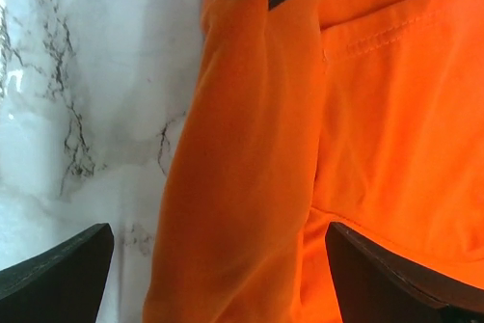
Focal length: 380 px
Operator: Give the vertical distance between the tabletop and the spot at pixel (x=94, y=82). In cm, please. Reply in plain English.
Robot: It's 0.0 centimetres up.
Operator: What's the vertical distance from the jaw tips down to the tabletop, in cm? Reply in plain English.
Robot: The tips are 3.9 centimetres up.
